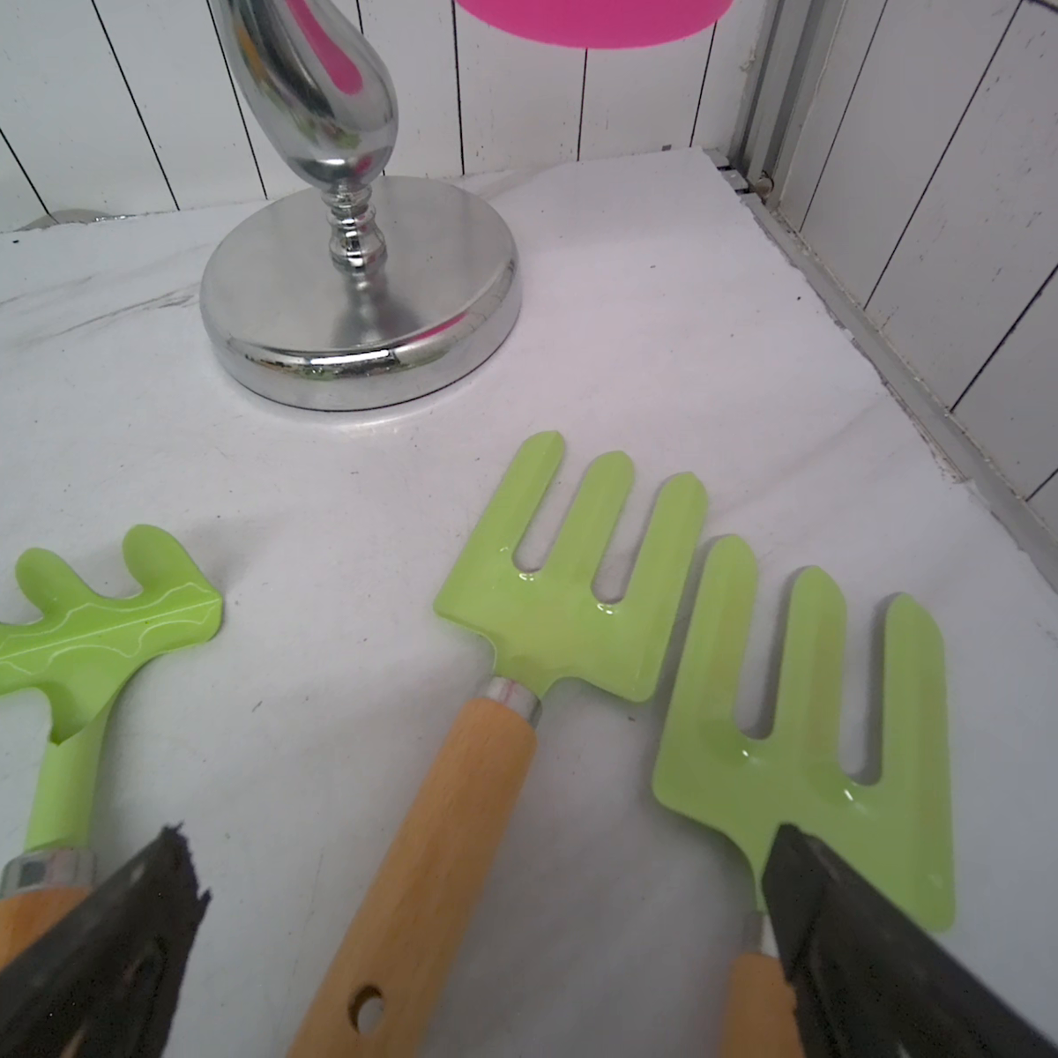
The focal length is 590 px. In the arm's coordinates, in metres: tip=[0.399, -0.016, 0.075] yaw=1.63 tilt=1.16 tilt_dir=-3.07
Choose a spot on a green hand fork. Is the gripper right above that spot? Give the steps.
Green hand fork: at (554, 633)
Where the gripper would land: (499, 930)
Offset right in the picture ~ 0.017 m
Offset up in the picture ~ 0.071 m
Picture right, in the arm's axes = (cos(yaw), sin(yaw)) = (cos(1.63), sin(1.63)) = (-0.059, 0.998)
Picture up, in the arm's axes = (-sin(yaw), cos(yaw)) = (-0.998, -0.059)
Move = offset right * picture right + offset up * picture up = 0.017 * (-0.059, 0.998) + 0.071 * (-0.998, -0.059) = (-0.072, 0.013) m
Target = tip + move = (0.399, -0.016) + (-0.072, 0.013) = (0.327, -0.003) m
Length of the move = sqrt((-0.072)**2 + 0.013**2) = 0.073 m
Lined up (within 0.02 m)? 0.073 >= 0.02, so no
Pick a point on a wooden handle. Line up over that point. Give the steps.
Wooden handle: at (401, 942)
Where the gripper would land: (499, 930)
Offset right in the picture ~ -0.018 m
Offset up in the picture ~ -0.005 m
Picture right, in the arm's axes = (cos(yaw), sin(yaw)) = (cos(1.63), sin(1.63)) = (-0.059, 0.998)
Picture up, in the arm's axes = (-sin(yaw), cos(yaw)) = (-0.998, -0.059)
Move = offset right * picture right + offset up * picture up = -0.018 * (-0.059, 0.998) + (-0.005) * (-0.998, -0.059) = (0.006, -0.018) m
Target = tip + move = (0.399, -0.016) + (0.006, -0.018) = (0.405, -0.034) m
Length of the move = sqrt(0.006**2 + (-0.018)**2) = 0.019 m
Lined up to begin with (within 0.02 m)? 0.019 < 0.02, so yes
